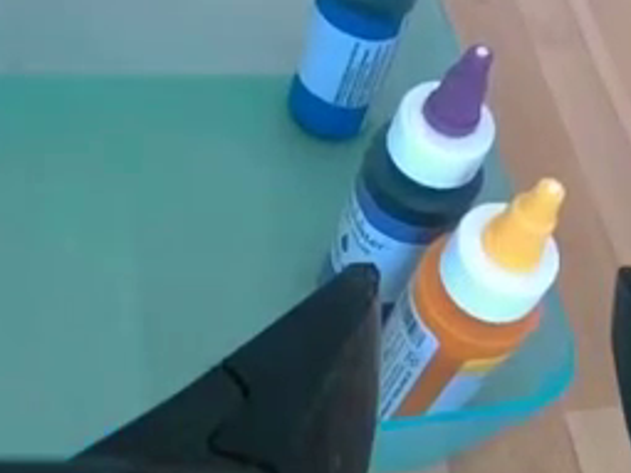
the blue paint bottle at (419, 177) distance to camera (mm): 221
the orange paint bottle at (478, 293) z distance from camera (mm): 197
